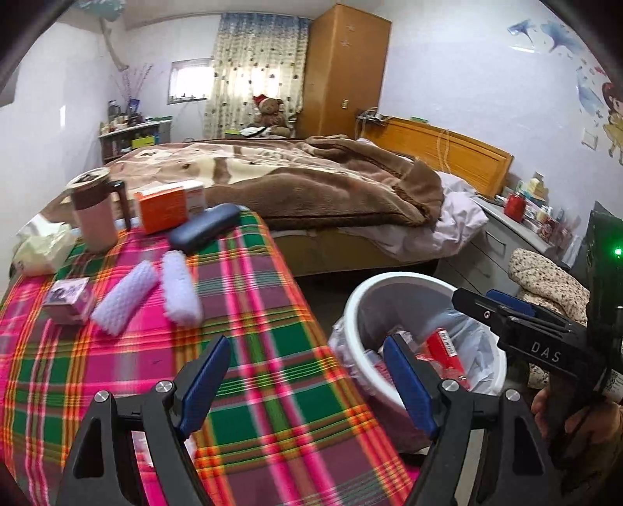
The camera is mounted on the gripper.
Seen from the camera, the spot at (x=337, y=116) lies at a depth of 1.76 m.
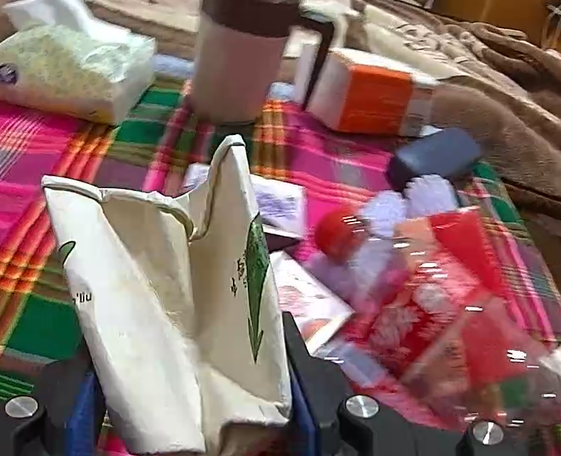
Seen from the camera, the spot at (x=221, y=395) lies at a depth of 0.09 m.
